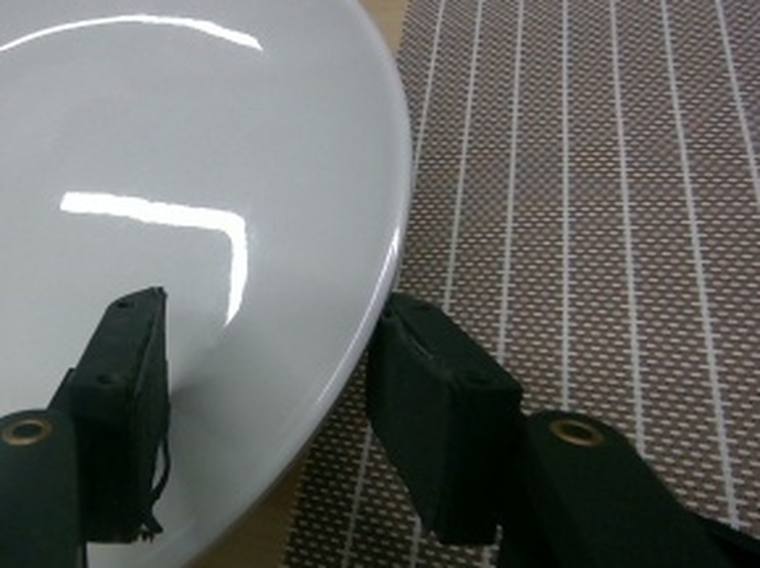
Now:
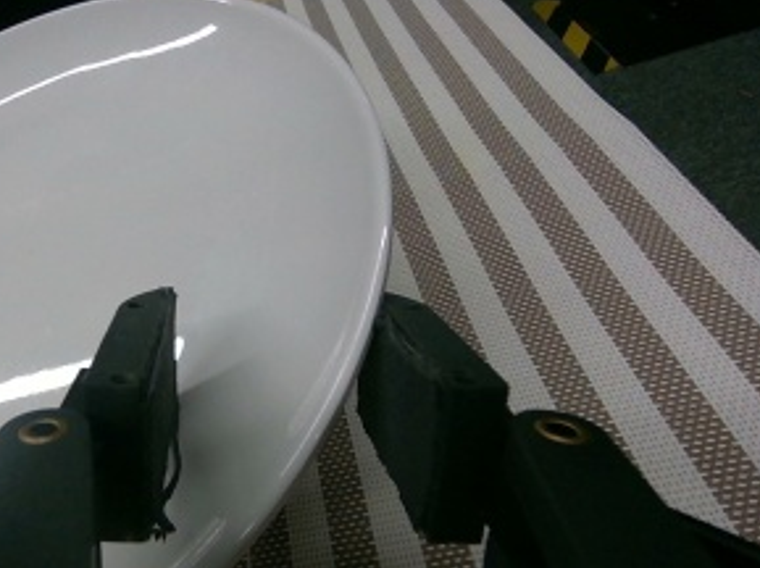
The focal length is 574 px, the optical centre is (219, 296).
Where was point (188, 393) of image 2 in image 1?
moved
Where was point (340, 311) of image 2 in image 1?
moved
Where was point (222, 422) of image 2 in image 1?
moved
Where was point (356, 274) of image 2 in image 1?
moved
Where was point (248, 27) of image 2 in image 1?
out of view
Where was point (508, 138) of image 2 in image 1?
out of view
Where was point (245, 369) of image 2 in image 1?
moved
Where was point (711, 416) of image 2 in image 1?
out of view
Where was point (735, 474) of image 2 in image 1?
out of view
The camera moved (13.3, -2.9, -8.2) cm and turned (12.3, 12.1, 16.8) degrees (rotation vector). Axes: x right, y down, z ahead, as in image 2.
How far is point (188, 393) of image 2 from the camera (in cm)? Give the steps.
In image 1: it moved, so can't triangulate
Depth ≈ 9.8 cm
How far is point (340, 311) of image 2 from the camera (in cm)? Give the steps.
In image 1: it moved, so can't triangulate
Depth ≈ 9.2 cm
